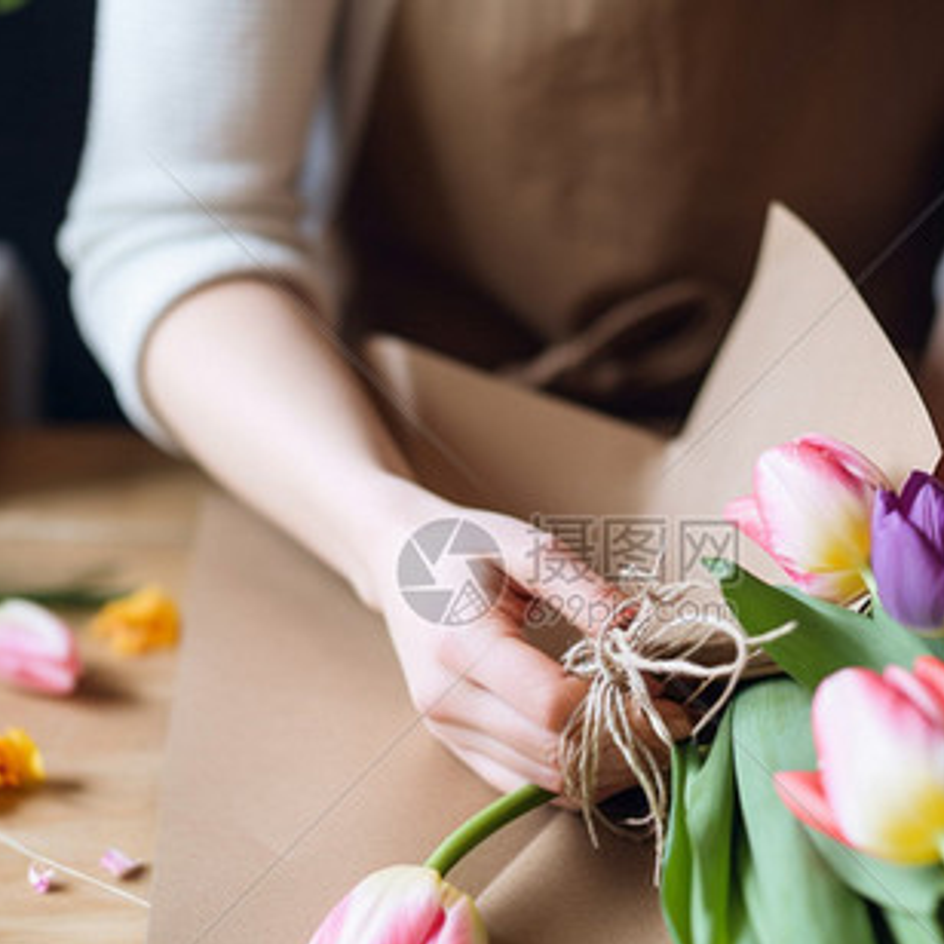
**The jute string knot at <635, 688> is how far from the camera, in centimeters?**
Close to 72.2 cm.

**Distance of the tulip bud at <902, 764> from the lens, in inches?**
Looks like 24.2 in.

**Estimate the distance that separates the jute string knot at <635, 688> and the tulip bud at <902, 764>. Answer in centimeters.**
That's roughly 12.5 cm.

